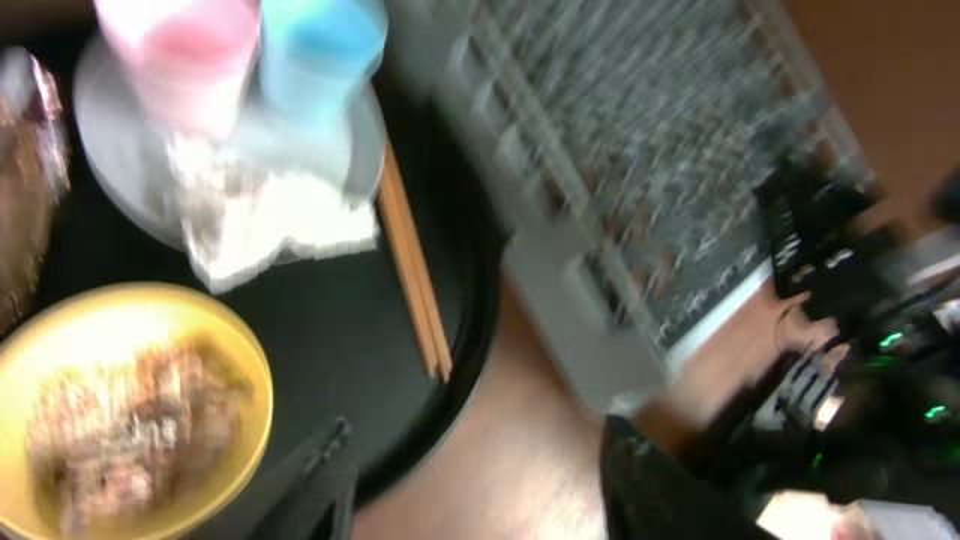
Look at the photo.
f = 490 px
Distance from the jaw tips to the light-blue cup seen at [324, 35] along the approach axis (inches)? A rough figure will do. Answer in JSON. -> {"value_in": 12}
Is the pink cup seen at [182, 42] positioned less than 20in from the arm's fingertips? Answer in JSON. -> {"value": true}
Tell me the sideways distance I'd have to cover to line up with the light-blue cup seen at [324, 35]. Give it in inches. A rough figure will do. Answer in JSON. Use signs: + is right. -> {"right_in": -4}
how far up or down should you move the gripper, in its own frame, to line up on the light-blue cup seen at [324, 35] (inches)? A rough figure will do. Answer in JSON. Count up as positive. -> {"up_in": 3}
